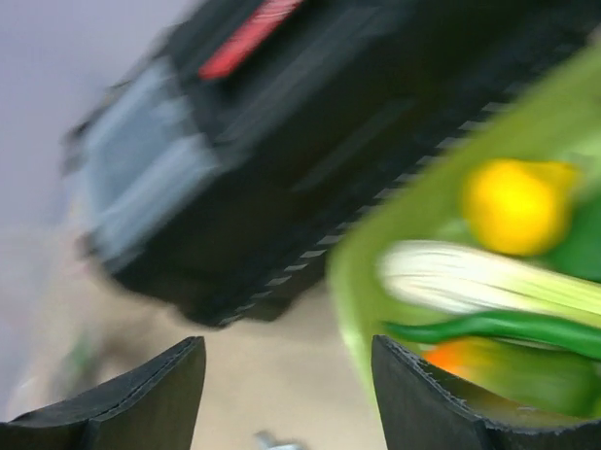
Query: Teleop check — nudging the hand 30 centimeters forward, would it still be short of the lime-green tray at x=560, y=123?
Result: Nope.
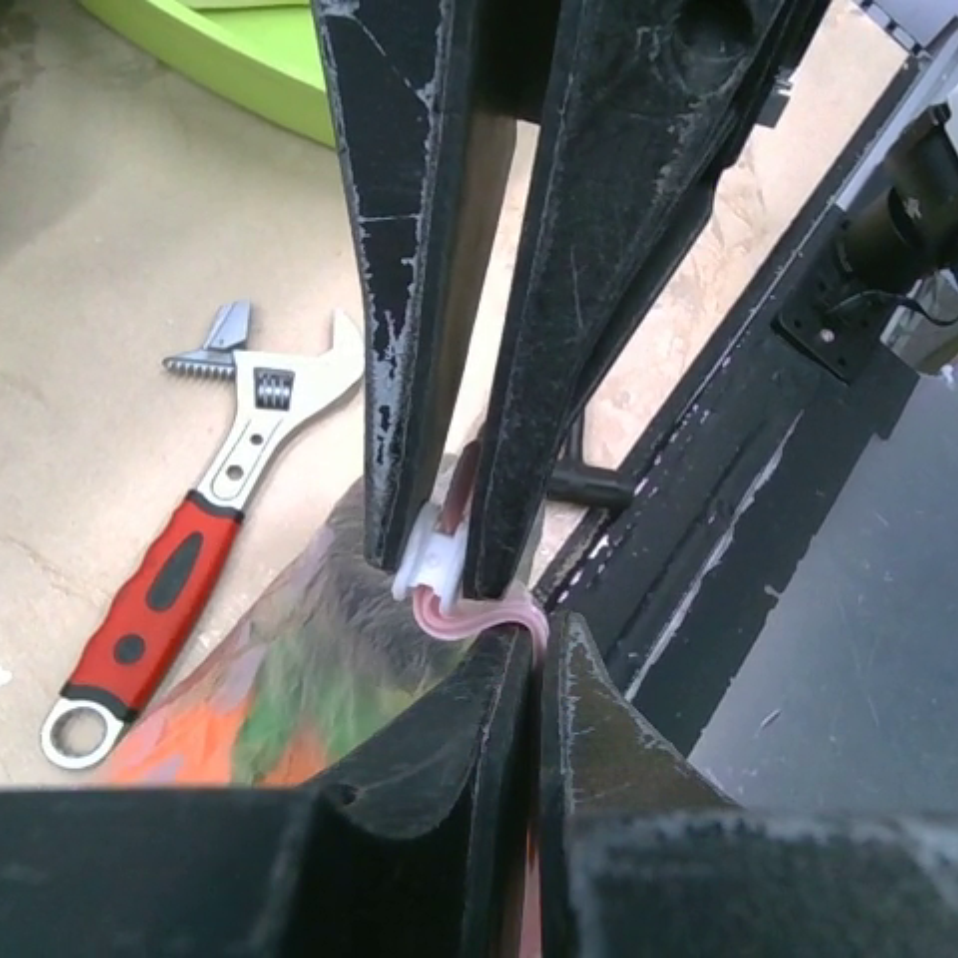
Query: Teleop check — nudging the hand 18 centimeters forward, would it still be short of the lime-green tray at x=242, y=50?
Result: Yep.
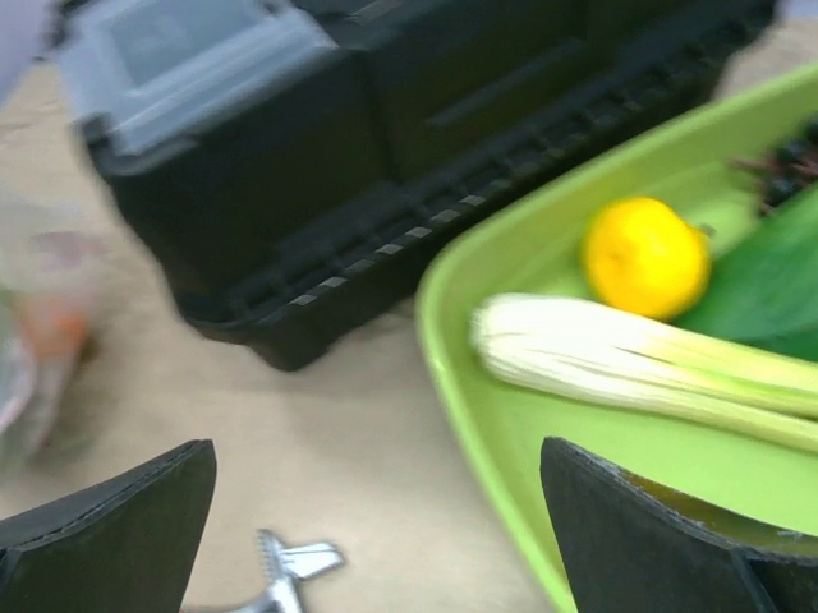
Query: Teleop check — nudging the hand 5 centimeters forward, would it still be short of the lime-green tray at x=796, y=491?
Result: Yep.
